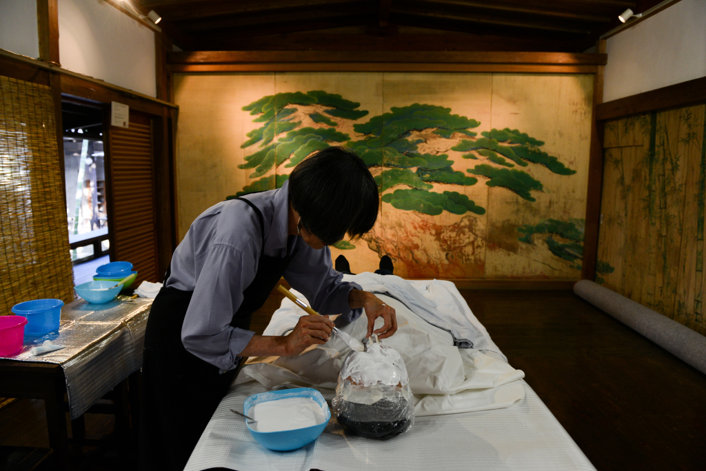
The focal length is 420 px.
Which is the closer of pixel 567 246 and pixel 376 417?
pixel 376 417

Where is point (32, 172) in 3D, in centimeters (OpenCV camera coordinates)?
(-182, -36, 240)

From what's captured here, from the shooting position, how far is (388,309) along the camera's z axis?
1352mm

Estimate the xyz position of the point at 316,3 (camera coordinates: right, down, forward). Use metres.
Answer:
(-0.34, -2.17, 3.94)

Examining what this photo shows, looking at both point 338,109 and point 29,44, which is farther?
point 338,109

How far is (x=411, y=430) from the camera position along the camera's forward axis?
116 centimetres

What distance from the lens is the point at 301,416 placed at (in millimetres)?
1092

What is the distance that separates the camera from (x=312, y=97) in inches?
172

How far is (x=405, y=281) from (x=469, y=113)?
2.94 metres

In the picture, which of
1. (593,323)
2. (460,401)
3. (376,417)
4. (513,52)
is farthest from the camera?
(513,52)

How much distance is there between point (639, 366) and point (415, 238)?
90.5 inches

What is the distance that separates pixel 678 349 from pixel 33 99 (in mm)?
4322

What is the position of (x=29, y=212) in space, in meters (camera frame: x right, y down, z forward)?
(-1.82, -0.13, 2.39)

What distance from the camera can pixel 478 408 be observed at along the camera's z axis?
4.12ft

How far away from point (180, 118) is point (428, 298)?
3.55m

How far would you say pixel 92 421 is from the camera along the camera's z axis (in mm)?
2100

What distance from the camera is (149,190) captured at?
410cm

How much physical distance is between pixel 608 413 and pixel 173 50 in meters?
4.92

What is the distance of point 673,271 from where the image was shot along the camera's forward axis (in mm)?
3352

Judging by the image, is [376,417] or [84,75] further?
[84,75]

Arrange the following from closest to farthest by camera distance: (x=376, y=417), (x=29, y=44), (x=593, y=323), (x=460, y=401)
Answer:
(x=376, y=417) < (x=460, y=401) < (x=29, y=44) < (x=593, y=323)

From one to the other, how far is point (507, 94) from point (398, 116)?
3.71 ft

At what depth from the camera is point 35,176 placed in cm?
242
